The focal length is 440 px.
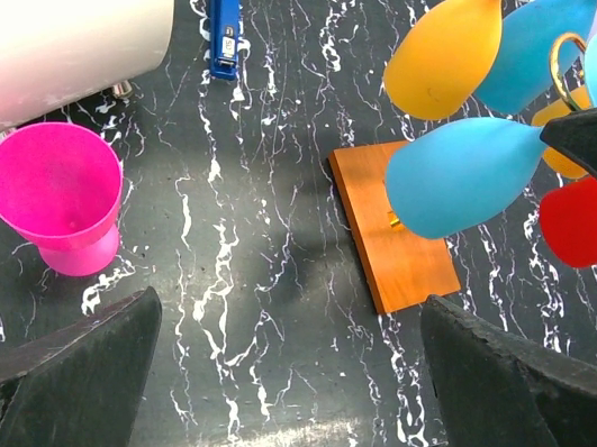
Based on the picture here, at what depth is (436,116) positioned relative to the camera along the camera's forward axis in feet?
1.35

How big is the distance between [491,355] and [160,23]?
374mm

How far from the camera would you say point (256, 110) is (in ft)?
1.82

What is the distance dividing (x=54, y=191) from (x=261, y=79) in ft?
1.01

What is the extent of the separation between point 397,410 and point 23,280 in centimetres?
42.1

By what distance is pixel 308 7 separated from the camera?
63.6 centimetres

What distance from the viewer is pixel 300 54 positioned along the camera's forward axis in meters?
0.61

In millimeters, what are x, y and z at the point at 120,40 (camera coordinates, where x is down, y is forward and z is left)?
(-147, 356, 143)

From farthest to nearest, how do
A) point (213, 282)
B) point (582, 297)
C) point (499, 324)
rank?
point (582, 297)
point (499, 324)
point (213, 282)

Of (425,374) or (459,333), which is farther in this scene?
(425,374)

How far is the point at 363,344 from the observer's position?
513 mm

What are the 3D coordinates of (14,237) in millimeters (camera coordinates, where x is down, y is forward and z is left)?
(14, 415, 273)

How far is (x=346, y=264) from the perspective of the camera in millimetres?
536

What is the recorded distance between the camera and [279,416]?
45.4 cm

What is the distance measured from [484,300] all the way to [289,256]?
0.28 meters

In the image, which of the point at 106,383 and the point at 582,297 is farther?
the point at 582,297

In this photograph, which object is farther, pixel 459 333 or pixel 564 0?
pixel 564 0

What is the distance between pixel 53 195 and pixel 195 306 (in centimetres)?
17.4

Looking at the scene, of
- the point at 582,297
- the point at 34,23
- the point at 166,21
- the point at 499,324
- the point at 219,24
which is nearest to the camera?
the point at 34,23

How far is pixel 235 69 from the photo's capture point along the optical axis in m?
0.55

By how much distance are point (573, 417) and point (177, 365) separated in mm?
417

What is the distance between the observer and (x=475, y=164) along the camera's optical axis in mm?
294

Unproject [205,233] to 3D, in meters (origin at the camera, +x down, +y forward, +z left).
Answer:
(0.011, 0.485, 0.103)
